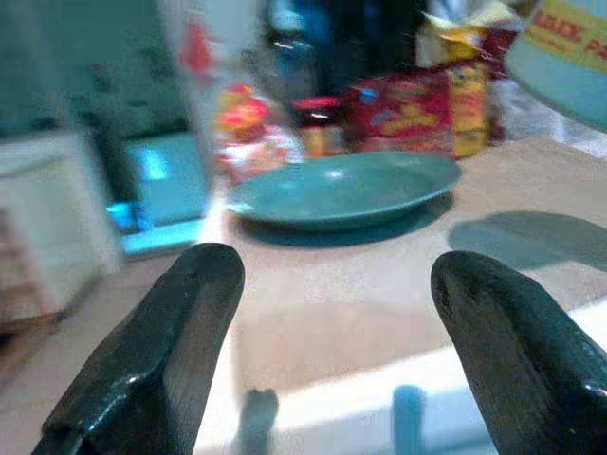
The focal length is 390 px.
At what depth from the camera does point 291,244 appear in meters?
0.324

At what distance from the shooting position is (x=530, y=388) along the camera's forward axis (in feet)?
0.208

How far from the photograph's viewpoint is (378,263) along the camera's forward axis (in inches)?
10.55

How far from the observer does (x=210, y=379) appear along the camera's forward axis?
86 millimetres

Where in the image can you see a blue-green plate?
(345,191)

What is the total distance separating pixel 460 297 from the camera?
8.9 centimetres

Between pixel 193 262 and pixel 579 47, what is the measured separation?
0.639 feet

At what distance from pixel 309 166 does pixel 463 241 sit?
23.6cm

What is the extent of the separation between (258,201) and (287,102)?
0.220 m

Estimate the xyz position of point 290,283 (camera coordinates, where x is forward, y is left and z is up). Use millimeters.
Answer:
(263, 11, -38)

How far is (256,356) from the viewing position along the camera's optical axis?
19.6 cm

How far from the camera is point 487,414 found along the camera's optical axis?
7.9 centimetres

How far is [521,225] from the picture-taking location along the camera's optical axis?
29.1cm

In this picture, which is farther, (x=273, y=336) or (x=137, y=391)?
(x=273, y=336)

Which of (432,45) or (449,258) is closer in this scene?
(449,258)

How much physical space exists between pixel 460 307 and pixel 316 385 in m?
0.102

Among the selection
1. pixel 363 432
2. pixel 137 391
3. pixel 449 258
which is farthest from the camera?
pixel 363 432

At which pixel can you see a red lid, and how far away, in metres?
(316, 101), 0.528 metres

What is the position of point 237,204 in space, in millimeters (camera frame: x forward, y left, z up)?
(369, 66, 22)
